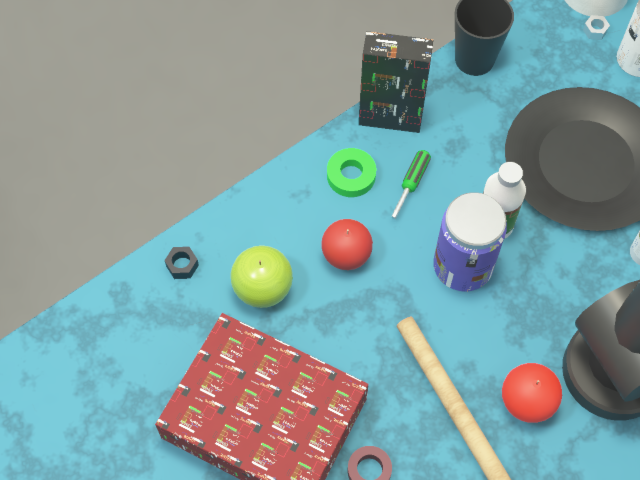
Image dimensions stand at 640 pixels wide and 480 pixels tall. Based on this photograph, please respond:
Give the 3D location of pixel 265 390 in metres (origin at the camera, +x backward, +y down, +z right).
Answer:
(-1.340, 0.185, -0.067)

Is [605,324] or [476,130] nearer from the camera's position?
[605,324]

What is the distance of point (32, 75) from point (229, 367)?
1.571 meters

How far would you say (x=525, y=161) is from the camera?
154.4 cm

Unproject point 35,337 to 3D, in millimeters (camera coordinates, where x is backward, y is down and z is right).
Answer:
(-1437, 128, -374)

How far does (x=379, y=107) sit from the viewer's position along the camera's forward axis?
5.030 feet

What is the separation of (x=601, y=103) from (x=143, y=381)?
762 millimetres

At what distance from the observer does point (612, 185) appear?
5.036ft

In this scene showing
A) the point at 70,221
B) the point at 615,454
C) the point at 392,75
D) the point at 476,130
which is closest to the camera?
the point at 615,454

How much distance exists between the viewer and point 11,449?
137.0 centimetres

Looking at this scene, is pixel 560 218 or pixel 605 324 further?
pixel 560 218

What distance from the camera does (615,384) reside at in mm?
1300

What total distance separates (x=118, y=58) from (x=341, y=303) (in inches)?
57.70

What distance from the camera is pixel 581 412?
54.82 inches

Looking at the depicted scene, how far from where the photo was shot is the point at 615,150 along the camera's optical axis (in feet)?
5.119

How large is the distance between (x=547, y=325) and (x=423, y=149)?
31.1cm

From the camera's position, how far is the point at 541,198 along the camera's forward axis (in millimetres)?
1516
